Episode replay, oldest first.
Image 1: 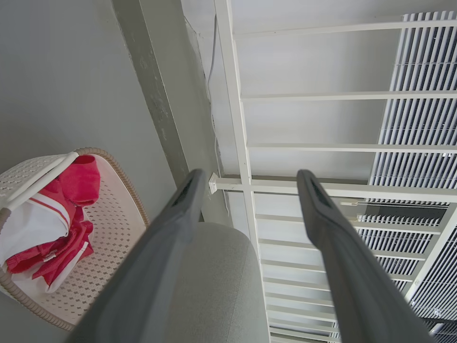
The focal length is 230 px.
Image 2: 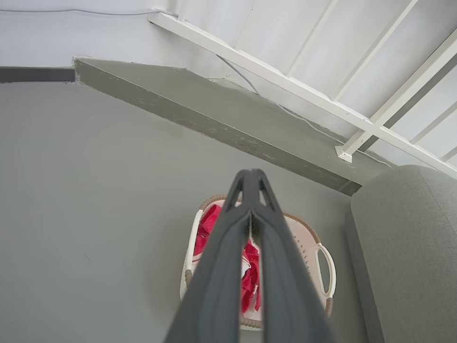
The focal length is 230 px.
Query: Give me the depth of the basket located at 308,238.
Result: 53.0cm
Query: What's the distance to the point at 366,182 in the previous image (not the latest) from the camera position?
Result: 107.4cm
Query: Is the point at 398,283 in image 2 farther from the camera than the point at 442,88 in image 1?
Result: No
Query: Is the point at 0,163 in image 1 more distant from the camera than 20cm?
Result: Yes
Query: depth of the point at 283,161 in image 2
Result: 83.8cm
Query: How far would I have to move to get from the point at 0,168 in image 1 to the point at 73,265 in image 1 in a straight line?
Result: 22.0cm
